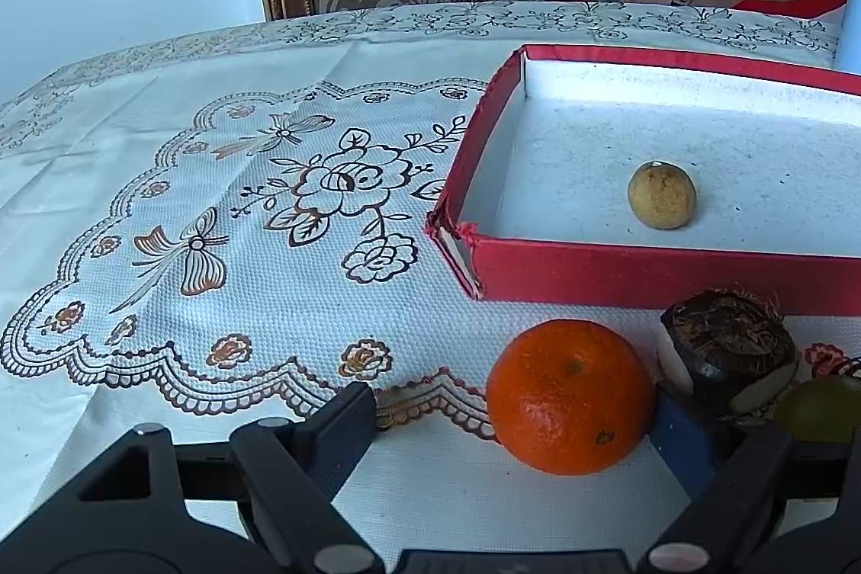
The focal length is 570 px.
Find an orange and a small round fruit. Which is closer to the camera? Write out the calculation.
Orange: at (567, 392), depth: about 13.7 cm
Small round fruit: at (660, 190), depth: about 22.2 cm
Comparison: 13.7 < 22.2
Closer: orange
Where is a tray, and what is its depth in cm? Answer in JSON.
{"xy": [825, 179], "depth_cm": 26.8}
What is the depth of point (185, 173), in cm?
29.6
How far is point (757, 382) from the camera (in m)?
0.15
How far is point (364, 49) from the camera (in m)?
0.45
